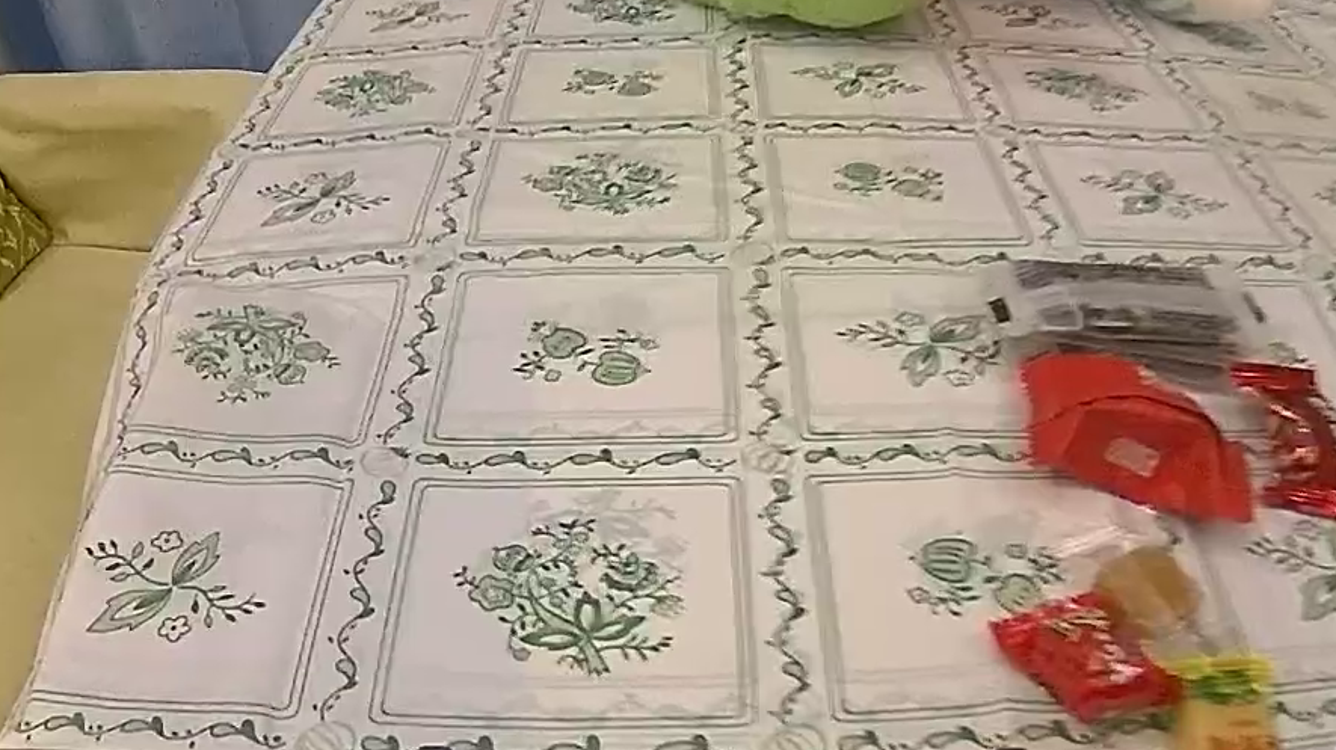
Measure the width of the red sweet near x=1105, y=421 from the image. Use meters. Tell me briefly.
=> The width of the red sweet near x=1105, y=421 is 0.031 meters.
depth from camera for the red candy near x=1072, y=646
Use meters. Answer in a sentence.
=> The distance from the camera to the red candy near x=1072, y=646 is 0.238 meters.
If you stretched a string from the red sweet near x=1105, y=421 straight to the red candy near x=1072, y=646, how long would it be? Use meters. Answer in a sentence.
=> The actual distance between the red sweet near x=1105, y=421 and the red candy near x=1072, y=646 is close to 0.068 meters.
